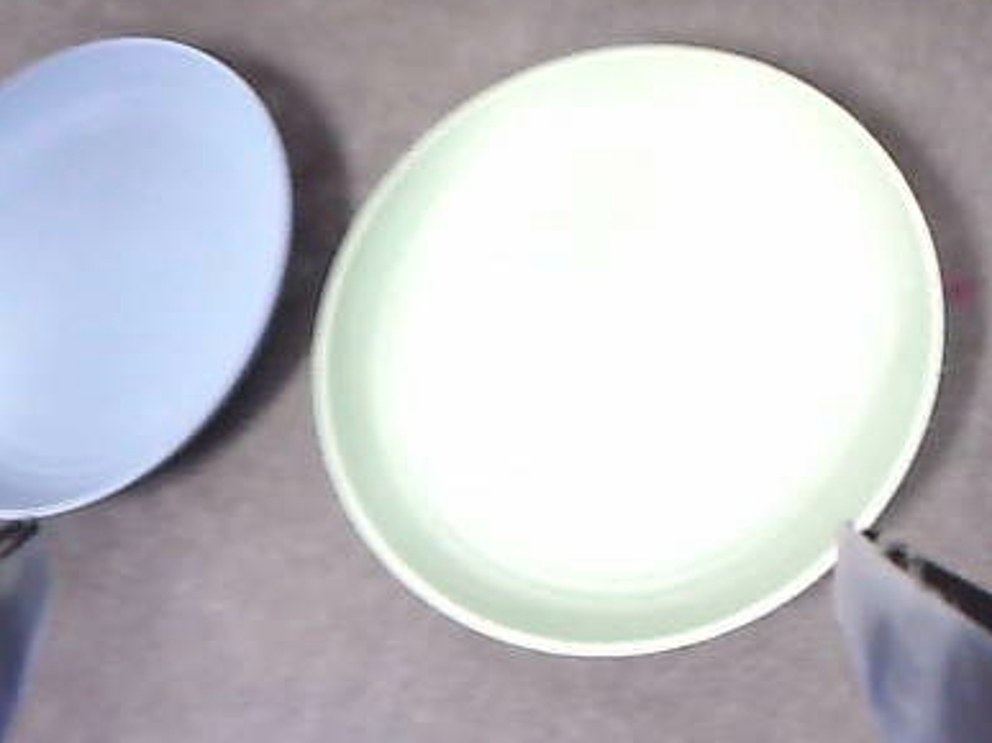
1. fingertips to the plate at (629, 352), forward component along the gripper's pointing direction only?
240 millimetres
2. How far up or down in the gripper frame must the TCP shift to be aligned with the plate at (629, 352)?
down 74 millimetres
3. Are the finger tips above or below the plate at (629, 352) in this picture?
below
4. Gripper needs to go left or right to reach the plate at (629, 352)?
right
